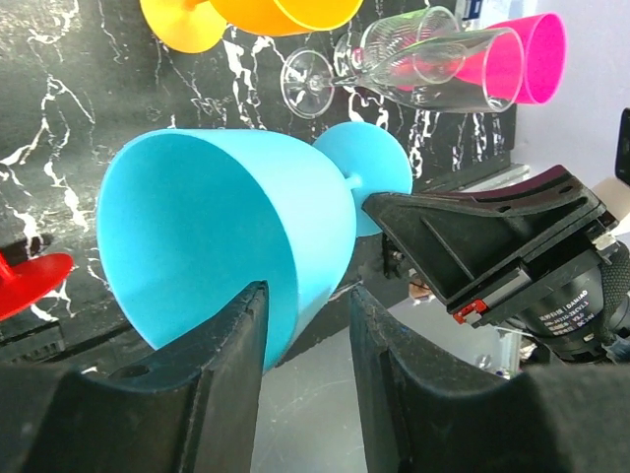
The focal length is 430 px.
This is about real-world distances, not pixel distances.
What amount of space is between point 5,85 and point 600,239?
374 mm

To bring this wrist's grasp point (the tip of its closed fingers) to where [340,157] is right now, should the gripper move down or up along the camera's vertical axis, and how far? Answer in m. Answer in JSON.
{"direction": "up", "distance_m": 0.069}

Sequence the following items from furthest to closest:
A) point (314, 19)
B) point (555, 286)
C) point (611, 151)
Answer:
point (611, 151) → point (314, 19) → point (555, 286)

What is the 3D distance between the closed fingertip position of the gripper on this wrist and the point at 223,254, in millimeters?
54

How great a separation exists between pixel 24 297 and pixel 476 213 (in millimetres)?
278

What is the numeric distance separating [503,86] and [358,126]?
119 mm

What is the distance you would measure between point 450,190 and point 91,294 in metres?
0.51

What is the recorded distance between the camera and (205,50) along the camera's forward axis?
36.3 centimetres

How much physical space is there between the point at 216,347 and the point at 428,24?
1.212 feet

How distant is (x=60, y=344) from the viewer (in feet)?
1.14

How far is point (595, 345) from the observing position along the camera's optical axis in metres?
0.24

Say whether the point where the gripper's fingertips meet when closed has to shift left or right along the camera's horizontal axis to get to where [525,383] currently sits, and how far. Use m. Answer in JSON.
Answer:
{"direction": "right", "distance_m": 0.020}

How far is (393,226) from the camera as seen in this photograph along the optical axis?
26.8 cm

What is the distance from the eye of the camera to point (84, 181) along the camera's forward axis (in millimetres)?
327

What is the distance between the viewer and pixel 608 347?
243 mm

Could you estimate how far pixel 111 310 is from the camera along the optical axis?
36.6cm

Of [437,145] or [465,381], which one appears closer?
[465,381]

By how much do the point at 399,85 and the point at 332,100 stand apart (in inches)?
5.52

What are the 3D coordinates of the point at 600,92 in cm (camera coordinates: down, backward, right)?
(-22.1, -64.7, 43.7)

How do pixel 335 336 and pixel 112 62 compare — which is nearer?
pixel 112 62

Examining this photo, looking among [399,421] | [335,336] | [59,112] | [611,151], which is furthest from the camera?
[611,151]

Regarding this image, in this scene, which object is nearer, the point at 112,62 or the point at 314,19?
the point at 314,19

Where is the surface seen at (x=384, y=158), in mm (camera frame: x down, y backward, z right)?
(-49, -265, 43)

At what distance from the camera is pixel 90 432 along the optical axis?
39 millimetres

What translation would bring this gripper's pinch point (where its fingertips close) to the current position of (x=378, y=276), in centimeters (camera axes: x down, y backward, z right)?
(3.5, -43.4, 9.0)

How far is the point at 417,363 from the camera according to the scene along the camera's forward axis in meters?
0.08

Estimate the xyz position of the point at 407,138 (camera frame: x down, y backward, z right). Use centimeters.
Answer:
(-12.8, -55.9, 12.1)
